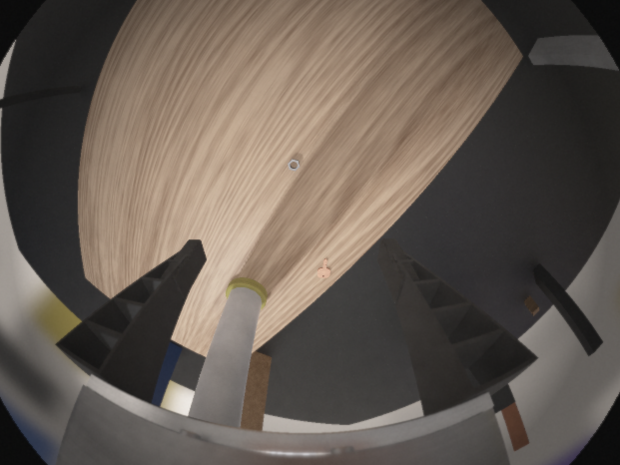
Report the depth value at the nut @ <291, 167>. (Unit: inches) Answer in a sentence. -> The distance between the lens and the nut @ <291, 167> is 12.2in.
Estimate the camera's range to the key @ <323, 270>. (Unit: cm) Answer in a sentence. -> The key @ <323, 270> has a depth from the camera of 40.9cm.
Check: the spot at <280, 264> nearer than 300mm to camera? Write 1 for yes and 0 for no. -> 0
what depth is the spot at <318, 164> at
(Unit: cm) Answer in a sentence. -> The distance between the lens and the spot at <318, 164> is 31.4cm.
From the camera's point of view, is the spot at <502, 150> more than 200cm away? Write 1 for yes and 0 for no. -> 0
